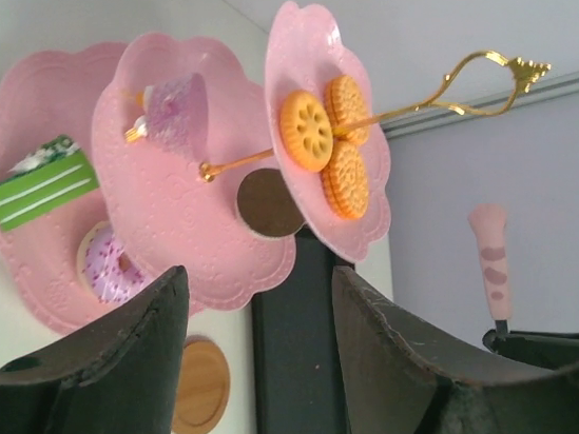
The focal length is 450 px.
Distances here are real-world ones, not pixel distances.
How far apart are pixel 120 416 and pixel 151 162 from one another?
236 millimetres

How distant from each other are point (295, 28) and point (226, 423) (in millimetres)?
383

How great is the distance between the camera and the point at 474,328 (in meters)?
0.84

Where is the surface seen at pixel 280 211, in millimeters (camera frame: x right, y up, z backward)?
(-8, 4, -337)

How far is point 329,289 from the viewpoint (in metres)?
0.67

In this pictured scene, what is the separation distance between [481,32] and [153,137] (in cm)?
57.0

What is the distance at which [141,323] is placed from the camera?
0.09m

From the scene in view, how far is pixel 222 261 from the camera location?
0.33 m

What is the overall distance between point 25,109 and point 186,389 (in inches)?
10.77

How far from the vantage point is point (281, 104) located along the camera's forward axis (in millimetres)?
237

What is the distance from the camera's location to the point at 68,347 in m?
0.08

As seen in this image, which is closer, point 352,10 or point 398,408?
point 398,408

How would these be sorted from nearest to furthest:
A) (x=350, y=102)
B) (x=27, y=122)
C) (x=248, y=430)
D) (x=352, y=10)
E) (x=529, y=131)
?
(x=350, y=102) < (x=27, y=122) < (x=248, y=430) < (x=352, y=10) < (x=529, y=131)

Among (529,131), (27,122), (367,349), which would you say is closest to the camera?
(367,349)

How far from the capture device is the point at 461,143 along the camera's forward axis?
0.90m

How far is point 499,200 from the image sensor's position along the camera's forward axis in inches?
33.55

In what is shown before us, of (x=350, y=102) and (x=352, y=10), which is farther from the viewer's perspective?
(x=352, y=10)

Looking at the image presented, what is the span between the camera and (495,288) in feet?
1.24

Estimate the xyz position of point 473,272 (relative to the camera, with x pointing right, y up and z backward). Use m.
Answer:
(0.340, -0.103, -0.859)

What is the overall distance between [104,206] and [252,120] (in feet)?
0.46

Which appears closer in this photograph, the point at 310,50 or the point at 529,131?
the point at 310,50

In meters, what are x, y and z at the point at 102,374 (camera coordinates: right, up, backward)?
(-0.028, -0.024, -0.067)

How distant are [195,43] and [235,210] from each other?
0.13m
